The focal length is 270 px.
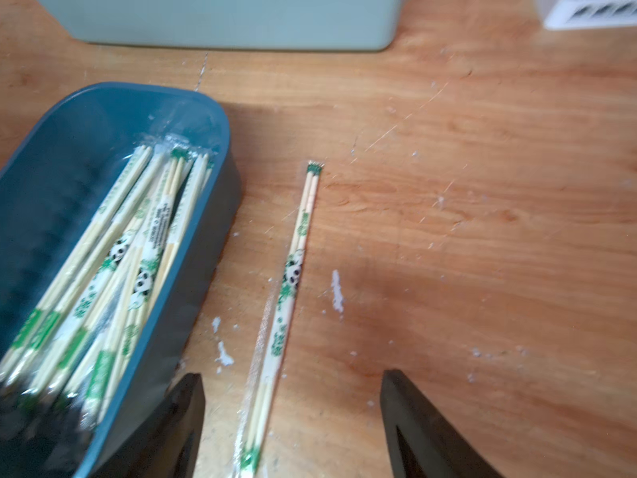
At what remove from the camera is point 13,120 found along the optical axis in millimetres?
285

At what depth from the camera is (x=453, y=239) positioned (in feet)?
0.674

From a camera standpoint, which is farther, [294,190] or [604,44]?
[604,44]

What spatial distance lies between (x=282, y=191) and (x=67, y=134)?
18.5 cm

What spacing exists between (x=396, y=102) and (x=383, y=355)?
0.669 feet

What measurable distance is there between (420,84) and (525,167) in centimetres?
11.2

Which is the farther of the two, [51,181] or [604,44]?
[604,44]

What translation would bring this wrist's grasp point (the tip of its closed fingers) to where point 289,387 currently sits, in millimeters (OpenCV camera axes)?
(-11, 42, 80)

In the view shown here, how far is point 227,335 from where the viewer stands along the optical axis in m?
0.189

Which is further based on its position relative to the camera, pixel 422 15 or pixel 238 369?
pixel 422 15

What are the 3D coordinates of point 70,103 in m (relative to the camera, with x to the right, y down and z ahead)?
(-0.201, -0.102, 0.194)

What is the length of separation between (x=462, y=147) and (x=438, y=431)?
0.712 feet

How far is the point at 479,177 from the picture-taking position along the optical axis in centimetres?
22.2

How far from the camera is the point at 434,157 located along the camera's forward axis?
230 millimetres

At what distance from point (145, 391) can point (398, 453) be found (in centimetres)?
13.3

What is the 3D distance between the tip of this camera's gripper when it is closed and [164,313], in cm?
8.4

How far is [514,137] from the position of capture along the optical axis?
0.233 metres

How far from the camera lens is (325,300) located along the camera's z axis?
19.4cm

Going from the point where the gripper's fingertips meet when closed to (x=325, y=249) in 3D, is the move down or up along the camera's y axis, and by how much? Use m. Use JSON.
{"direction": "up", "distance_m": 0.042}

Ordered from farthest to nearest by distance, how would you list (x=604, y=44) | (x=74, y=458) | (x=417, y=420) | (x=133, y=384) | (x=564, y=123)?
(x=604, y=44) → (x=564, y=123) → (x=74, y=458) → (x=133, y=384) → (x=417, y=420)

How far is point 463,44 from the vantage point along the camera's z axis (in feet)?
0.899

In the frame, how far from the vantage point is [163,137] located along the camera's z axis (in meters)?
0.230

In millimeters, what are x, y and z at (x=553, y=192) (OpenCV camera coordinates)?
(171, -32, 214)

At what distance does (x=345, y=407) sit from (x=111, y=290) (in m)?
0.192

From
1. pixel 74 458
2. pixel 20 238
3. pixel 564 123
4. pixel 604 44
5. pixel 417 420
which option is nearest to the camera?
pixel 417 420

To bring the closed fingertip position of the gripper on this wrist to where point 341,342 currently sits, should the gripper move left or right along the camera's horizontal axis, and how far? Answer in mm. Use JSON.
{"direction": "right", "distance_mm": 24}

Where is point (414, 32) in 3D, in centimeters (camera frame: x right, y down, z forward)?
(9.8, -20.0, 28.4)
